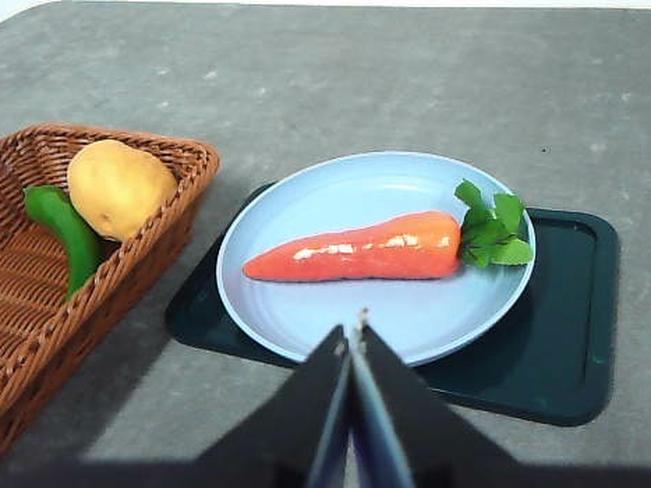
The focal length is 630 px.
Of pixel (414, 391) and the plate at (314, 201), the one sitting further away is the plate at (314, 201).
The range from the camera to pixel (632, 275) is 38 cm.
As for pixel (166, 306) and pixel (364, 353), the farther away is pixel (166, 306).
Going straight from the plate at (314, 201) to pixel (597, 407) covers 23 cm.
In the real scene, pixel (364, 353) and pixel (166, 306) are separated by 33 cm, point to point.
